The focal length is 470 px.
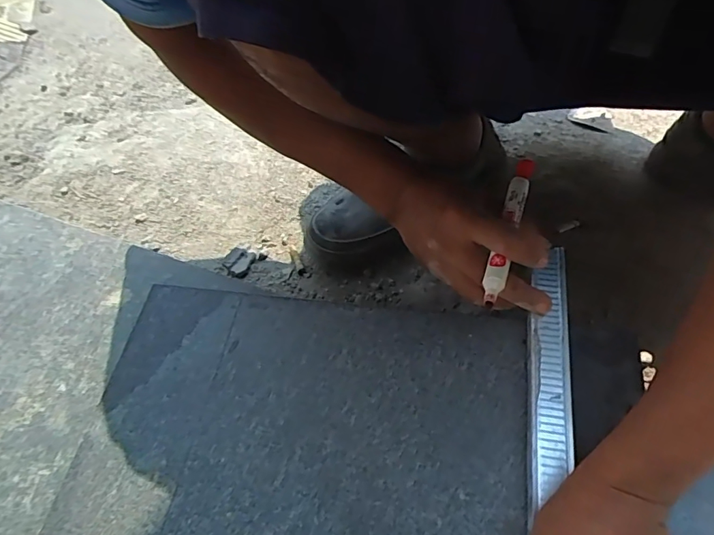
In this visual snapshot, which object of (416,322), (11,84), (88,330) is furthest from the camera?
(11,84)

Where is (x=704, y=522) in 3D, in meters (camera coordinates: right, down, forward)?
(0.219, 0.161, 0.278)

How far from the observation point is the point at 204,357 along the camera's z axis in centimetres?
37.9

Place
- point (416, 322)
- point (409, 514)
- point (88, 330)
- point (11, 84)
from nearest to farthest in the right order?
point (409, 514)
point (416, 322)
point (88, 330)
point (11, 84)

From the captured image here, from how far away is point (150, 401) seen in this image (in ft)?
1.204

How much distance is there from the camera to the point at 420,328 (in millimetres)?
367

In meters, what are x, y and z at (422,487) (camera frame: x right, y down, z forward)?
(0.045, 0.146, 0.307)

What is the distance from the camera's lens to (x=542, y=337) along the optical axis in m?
0.335

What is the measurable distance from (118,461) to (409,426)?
21.0 cm

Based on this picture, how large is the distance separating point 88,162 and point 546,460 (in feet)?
2.352

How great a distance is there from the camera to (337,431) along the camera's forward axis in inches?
13.12

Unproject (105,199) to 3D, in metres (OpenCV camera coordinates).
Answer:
(-0.337, -0.092, 0.662)

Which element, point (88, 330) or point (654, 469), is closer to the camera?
point (654, 469)

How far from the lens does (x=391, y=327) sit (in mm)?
370

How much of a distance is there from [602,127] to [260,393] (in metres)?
0.578

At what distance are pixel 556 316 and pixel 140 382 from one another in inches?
12.80

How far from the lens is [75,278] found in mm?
453

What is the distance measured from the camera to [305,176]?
63.6cm

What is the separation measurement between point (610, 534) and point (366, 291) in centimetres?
32.0

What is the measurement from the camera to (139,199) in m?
0.650

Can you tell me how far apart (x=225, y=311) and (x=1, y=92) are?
0.942 metres

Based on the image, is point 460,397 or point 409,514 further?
point 460,397
